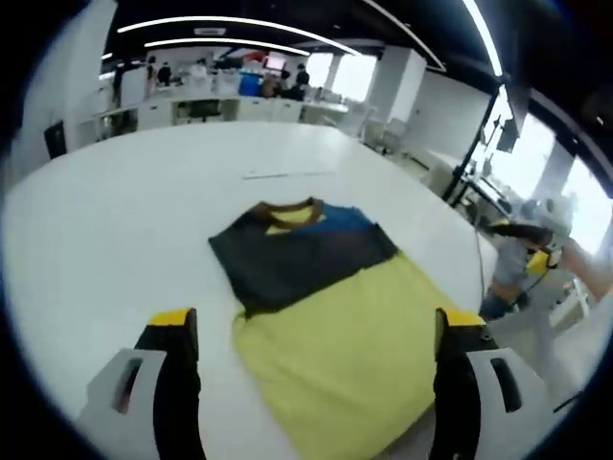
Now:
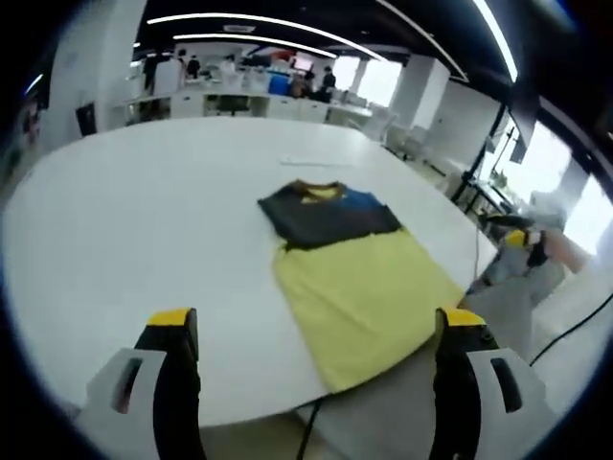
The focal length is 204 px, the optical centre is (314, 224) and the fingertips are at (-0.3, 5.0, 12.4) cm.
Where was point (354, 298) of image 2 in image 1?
[340, 368]
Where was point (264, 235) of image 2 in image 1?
[219, 293]
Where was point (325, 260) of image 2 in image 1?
[299, 320]
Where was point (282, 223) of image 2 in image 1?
[239, 275]
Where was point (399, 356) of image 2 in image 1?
[402, 427]
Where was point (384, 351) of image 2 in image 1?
[383, 428]
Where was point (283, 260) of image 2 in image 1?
[244, 331]
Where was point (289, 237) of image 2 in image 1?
[250, 296]
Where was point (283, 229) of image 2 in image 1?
[240, 284]
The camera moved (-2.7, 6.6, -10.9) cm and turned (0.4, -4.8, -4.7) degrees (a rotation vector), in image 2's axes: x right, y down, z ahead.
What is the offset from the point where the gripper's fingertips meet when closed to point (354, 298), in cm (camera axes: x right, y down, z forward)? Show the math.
Match in image 1: (340, 368)
Lens distortion: too large to triangulate
Estimated depth: about 30.5 cm
Right of the camera: about 6.4 cm
Down from the camera: about 11.7 cm
Offset = (right, down, depth) - fingertips = (6.4, 11.7, 30.5) - (-0.3, 5.0, 12.4) = (6.7, 6.7, 18.1) cm
Between the fingers? no
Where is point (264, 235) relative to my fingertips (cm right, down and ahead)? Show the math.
Match in image 1: (219, 293)
Lens distortion: too large to triangulate
Estimated depth: about 36.3 cm
Right of the camera: about -9.1 cm
Down from the camera: about 1.9 cm
Offset = (right, down, depth) - fingertips = (-9.1, 1.9, 36.3) - (-0.3, 5.0, 12.4) = (-8.8, -3.1, 23.9) cm
Between the fingers? no
